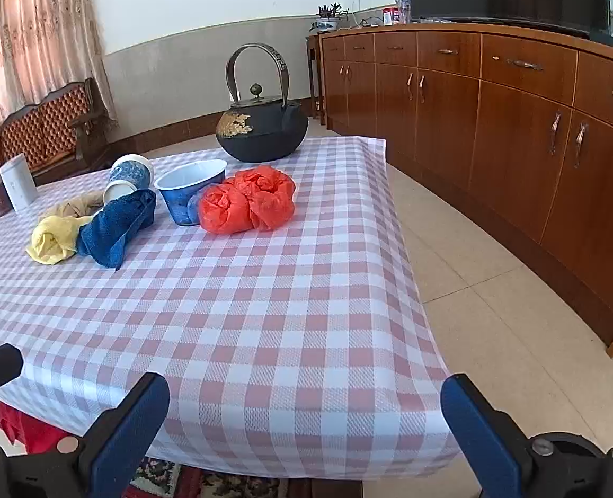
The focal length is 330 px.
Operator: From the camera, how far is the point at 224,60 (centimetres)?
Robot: That's 234.4 cm.
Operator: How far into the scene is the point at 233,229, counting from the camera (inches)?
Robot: About 12.1 in from the camera.
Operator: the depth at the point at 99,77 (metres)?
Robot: Somewhere near 2.011 m.
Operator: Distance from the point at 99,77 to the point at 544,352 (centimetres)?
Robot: Somewhere around 318.6 cm.
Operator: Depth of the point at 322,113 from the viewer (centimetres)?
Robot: That's 242.6 cm.
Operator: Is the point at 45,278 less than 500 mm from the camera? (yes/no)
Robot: Yes.
